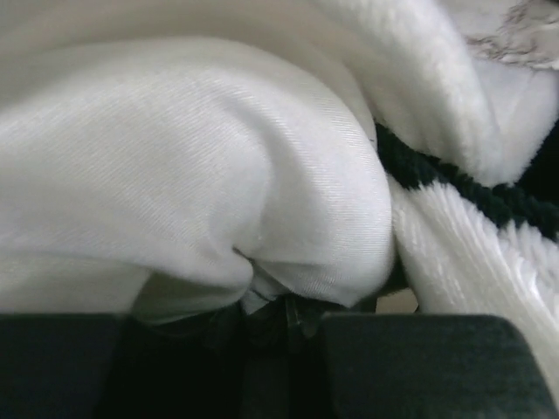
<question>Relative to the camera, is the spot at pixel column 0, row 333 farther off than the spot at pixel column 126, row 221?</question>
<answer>no</answer>
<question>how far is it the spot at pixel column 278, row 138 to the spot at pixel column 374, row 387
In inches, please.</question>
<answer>1.9 inches</answer>
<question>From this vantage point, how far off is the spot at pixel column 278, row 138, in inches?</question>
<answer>2.6 inches</answer>
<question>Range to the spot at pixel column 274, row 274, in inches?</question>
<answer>3.3 inches</answer>
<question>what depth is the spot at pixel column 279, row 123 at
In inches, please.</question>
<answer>2.6 inches</answer>
